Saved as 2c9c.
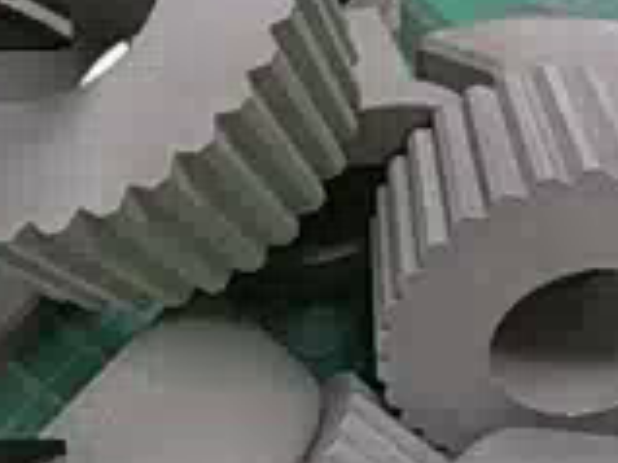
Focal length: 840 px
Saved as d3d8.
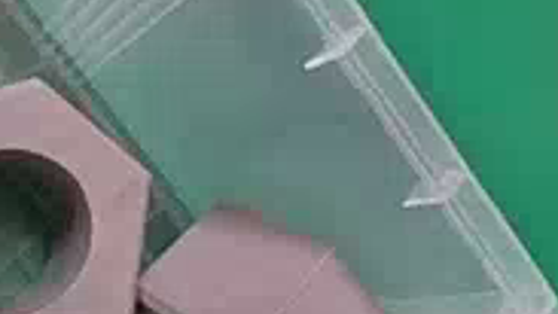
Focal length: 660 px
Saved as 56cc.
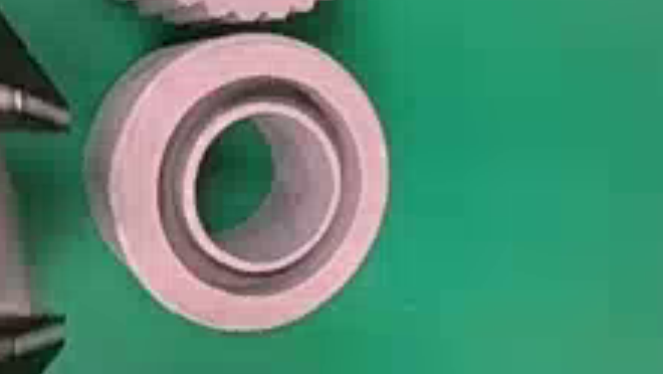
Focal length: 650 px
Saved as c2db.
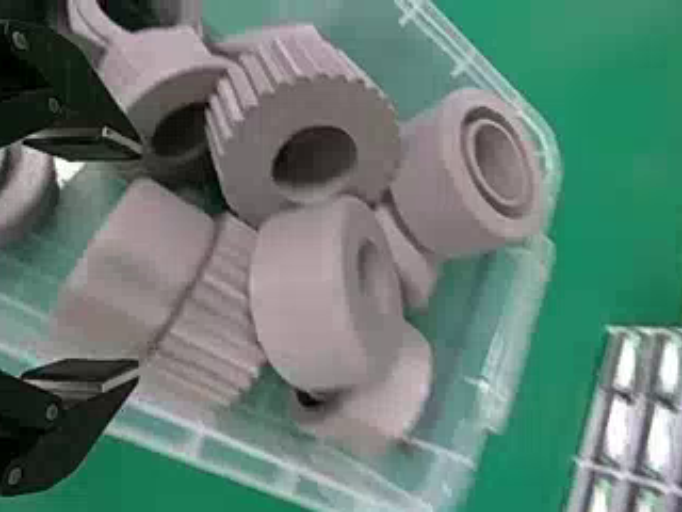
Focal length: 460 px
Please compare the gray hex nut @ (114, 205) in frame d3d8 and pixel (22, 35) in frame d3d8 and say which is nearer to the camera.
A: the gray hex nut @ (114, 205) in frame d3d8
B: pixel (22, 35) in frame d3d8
A

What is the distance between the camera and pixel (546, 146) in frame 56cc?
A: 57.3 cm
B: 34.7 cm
B

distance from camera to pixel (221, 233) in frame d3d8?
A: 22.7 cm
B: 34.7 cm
A

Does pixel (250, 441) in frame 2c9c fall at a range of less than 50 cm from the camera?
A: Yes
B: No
A

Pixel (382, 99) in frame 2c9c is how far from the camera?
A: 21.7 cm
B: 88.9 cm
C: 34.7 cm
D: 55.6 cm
A

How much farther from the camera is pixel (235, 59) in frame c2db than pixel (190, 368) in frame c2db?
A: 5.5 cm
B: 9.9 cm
A

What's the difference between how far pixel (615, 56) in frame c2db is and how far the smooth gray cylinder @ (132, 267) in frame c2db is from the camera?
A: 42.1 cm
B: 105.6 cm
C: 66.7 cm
A

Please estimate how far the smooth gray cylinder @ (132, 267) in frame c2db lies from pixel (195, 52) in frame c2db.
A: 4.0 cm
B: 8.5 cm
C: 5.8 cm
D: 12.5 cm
D

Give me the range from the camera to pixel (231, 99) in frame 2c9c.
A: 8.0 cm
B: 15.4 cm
B

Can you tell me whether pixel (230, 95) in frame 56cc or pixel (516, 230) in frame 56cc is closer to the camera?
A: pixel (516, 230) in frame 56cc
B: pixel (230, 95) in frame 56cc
B

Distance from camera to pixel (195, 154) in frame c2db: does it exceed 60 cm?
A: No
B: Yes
A

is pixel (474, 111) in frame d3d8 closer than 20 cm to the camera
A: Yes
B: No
B

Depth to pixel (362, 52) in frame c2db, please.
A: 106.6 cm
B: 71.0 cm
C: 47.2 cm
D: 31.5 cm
D

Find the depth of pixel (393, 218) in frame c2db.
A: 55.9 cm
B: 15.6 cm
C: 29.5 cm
C

